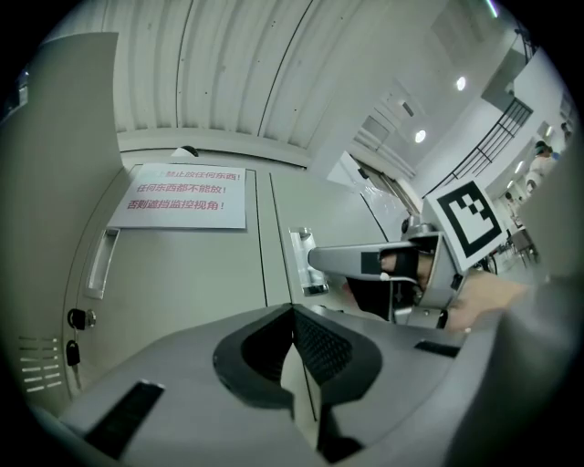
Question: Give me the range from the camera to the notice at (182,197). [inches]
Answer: 7.0 in

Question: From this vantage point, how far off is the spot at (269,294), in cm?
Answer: 15.9 cm

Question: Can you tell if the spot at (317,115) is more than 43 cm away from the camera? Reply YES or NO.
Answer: YES

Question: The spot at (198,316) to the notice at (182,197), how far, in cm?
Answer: 17.1 cm

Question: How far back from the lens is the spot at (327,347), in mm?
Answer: 61 mm

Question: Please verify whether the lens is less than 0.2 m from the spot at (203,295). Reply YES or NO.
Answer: YES

